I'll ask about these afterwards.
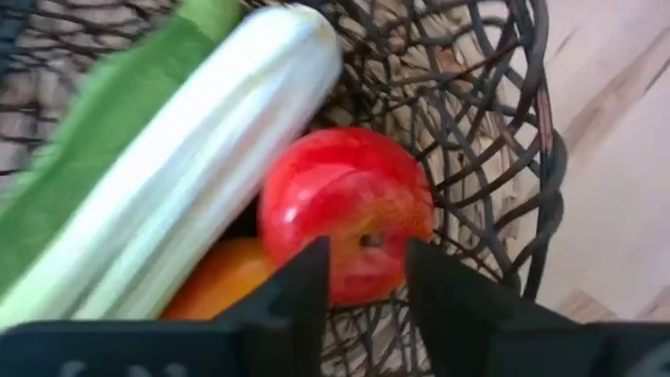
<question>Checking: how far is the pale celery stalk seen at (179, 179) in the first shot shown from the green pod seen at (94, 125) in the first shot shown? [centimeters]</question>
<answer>4.9</answer>
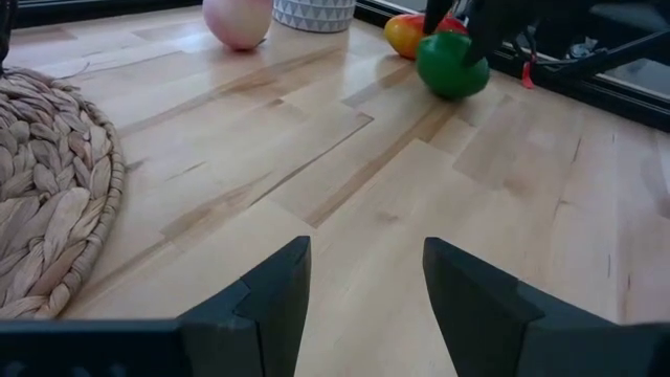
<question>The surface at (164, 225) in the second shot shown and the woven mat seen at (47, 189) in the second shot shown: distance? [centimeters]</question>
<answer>7.0</answer>
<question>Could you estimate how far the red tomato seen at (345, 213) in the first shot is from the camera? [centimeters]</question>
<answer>14.3</answer>
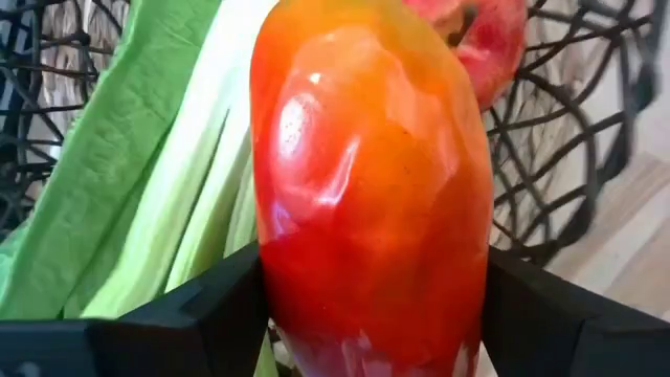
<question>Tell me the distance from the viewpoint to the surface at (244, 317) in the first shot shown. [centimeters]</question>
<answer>5.8</answer>
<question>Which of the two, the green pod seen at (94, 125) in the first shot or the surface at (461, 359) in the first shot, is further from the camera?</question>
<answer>green pod seen at (94, 125) in the first shot</answer>
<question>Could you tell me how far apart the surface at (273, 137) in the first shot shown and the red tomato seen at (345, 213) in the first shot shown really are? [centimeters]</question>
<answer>5.1</answer>
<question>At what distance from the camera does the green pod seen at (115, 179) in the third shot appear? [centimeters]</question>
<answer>14.4</answer>
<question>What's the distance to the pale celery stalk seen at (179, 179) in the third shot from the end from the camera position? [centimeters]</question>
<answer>14.8</answer>
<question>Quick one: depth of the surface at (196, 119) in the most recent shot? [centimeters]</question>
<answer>14.5</answer>
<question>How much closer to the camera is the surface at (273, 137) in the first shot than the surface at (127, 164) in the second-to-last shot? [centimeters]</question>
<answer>7.3</answer>
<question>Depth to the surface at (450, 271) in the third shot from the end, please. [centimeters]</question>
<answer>7.9</answer>
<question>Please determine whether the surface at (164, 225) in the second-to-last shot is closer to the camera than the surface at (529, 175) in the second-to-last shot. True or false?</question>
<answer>true</answer>
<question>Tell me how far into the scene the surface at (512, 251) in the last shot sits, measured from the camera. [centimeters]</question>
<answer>24.3</answer>
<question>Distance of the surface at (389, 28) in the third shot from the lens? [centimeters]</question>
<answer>6.8</answer>
